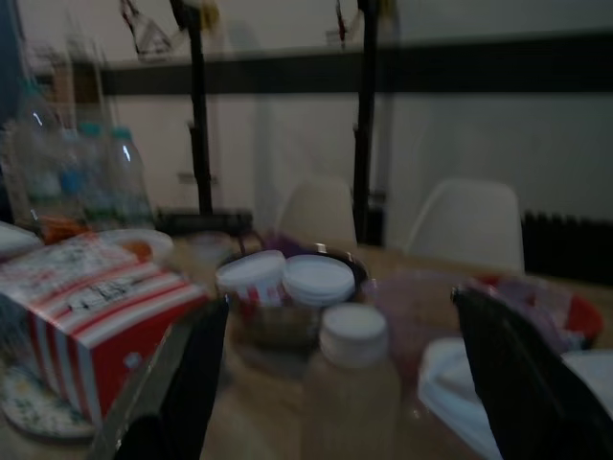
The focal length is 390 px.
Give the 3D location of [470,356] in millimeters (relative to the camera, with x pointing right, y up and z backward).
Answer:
(42, -34, -100)

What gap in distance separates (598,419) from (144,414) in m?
0.075

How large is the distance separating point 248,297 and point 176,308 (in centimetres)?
10.7

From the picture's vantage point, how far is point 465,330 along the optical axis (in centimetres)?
10.4

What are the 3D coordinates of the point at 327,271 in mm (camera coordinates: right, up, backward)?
(25, -55, -470)

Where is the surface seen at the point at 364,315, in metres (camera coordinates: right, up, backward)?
(0.041, -0.063, -0.273)

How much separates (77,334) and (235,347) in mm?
211

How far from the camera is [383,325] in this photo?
0.264 metres

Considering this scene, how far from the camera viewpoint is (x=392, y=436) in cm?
27.3

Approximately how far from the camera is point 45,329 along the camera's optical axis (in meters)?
0.318

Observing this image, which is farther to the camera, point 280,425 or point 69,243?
point 69,243

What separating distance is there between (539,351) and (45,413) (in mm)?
400

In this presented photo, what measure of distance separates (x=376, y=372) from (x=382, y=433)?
0.150 feet

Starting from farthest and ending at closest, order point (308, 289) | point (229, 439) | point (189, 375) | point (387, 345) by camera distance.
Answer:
1. point (308, 289)
2. point (229, 439)
3. point (387, 345)
4. point (189, 375)

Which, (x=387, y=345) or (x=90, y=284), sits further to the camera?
(x=90, y=284)

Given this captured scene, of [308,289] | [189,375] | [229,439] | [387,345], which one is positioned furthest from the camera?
[308,289]

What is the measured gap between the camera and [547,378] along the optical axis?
7.0 centimetres

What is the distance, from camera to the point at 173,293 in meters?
0.352

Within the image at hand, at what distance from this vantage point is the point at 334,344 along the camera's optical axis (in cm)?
25.1

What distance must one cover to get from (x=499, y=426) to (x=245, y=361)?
396 mm

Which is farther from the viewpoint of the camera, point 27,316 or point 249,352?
point 249,352

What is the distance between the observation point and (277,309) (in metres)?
0.437

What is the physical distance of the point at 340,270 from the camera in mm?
476
